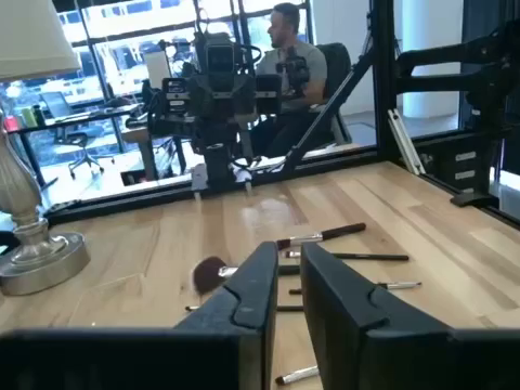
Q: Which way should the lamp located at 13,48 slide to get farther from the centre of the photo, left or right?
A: Left
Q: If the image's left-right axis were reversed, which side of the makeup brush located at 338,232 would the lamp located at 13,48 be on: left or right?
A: Right
